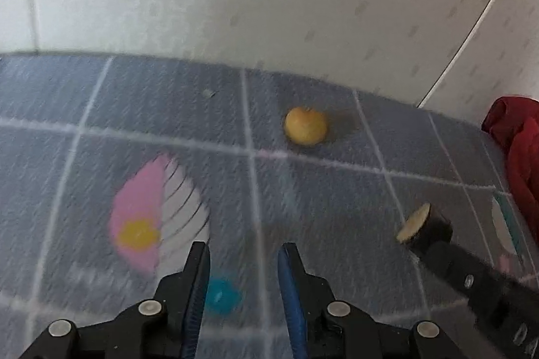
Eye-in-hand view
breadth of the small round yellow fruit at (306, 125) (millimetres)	30
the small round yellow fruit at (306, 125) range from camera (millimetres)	188
